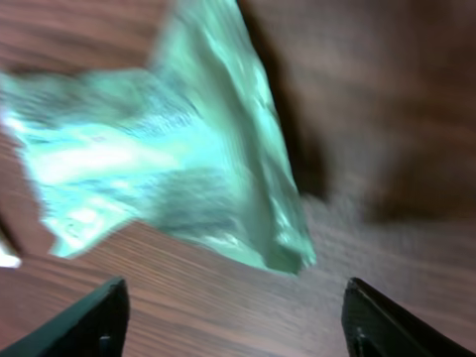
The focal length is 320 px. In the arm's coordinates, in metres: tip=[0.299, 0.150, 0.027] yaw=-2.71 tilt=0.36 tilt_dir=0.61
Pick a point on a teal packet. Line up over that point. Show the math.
Teal packet: pixel (198, 182)
Spot straight below the gripper: (266, 226)
Error right in the image ~ -0.013 m
Error up in the image ~ 0.032 m
Image right, in the arm's axes = (cos(yaw), sin(yaw)) = (cos(-2.71), sin(-2.71)) = (-0.908, -0.418)
Image up, in the arm's axes = (-sin(yaw), cos(yaw)) = (0.418, -0.908)
Move = error right * image right + error up * image up = -0.013 * (-0.908, -0.418) + 0.032 * (0.418, -0.908) = (0.025, -0.024) m
New position = tip + move = (0.299, 0.150) + (0.025, -0.024) = (0.324, 0.126) m
Length of the move = sqrt(0.025**2 + (-0.024)**2) = 0.035 m
Lined up already (within 0.02 m)? 0.035 >= 0.02, so no
